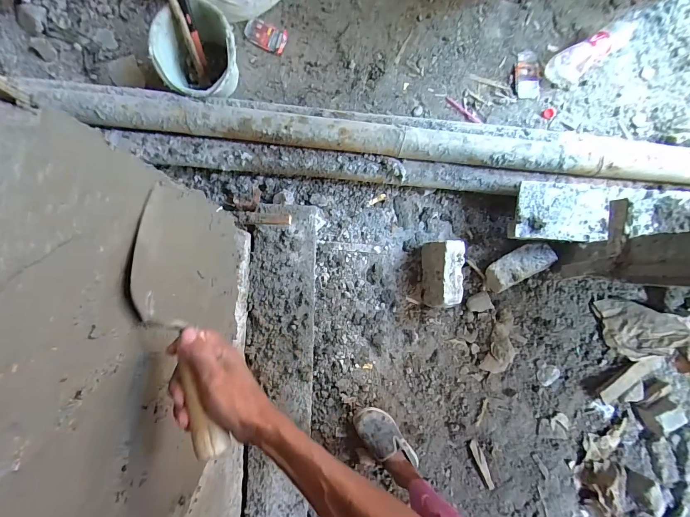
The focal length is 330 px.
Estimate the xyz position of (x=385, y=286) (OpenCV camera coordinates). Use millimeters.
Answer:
(130, 90, 1058)

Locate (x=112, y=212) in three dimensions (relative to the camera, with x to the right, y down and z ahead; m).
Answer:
(-0.217, -0.043, 0.307)

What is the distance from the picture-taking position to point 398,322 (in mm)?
1065

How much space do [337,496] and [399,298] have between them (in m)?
0.785

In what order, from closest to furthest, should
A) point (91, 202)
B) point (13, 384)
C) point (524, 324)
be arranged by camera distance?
1. point (13, 384)
2. point (91, 202)
3. point (524, 324)

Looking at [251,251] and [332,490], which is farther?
[251,251]

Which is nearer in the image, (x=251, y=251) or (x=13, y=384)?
(x=13, y=384)

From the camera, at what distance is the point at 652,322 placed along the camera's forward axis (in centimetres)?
107.5

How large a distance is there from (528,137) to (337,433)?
1.075 meters

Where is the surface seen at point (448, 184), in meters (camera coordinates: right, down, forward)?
(0.310, -0.223, 0.987)

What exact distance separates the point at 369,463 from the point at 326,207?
0.825 meters

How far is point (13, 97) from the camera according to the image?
0.680ft

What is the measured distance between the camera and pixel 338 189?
1051 mm

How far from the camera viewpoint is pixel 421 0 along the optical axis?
1.105 metres

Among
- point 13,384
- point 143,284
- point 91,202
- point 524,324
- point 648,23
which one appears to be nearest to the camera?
point 13,384

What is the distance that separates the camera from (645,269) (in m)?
0.748

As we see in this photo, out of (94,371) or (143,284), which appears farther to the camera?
(143,284)

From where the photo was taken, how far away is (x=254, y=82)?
42.69 inches

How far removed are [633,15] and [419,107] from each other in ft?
2.865

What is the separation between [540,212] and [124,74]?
133.8 centimetres

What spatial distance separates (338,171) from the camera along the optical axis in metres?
0.957

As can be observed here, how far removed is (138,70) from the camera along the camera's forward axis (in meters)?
1.043

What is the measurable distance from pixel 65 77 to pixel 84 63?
0.248ft
